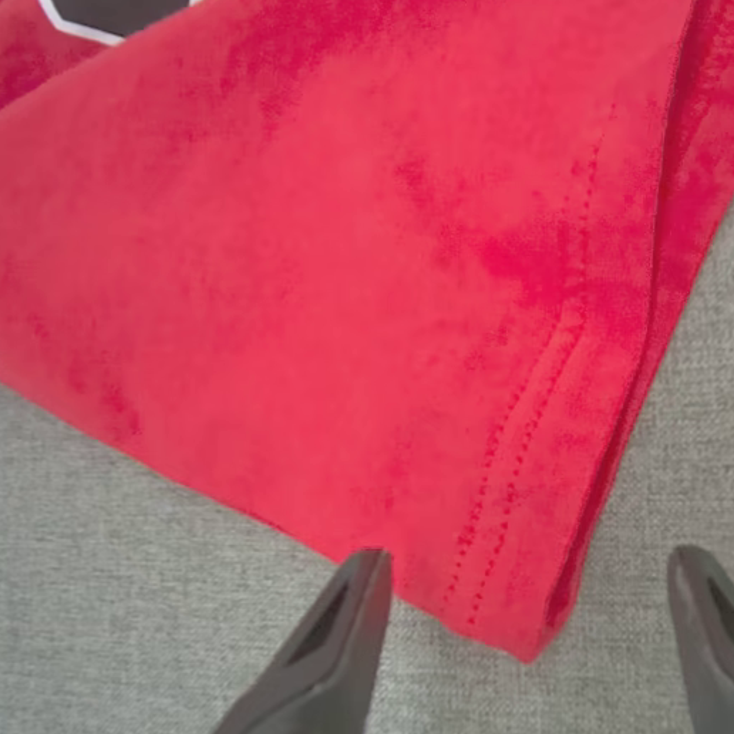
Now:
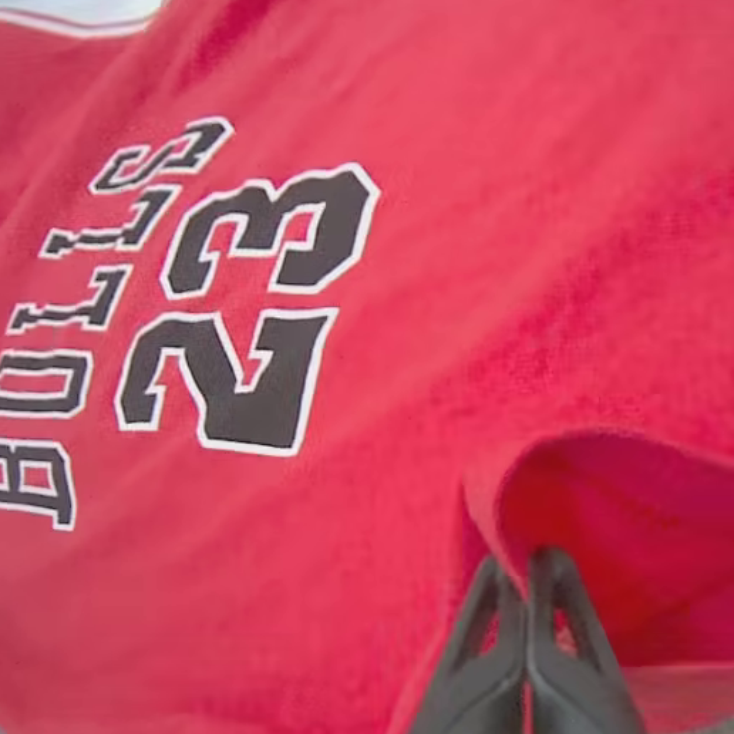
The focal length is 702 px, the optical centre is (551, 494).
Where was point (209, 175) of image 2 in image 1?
out of view
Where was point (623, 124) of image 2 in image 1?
out of view
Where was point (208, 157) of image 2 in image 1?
out of view
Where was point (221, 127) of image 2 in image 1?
out of view
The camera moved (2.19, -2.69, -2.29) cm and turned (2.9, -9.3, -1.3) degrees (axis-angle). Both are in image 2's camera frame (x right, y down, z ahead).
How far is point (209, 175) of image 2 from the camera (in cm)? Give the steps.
Same point in image 1: out of view, so can't triangulate
Depth by eye ≈ 21.2 cm
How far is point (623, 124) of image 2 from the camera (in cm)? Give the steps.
Same point in image 1: out of view, so can't triangulate
Depth by eye ≈ 15.4 cm
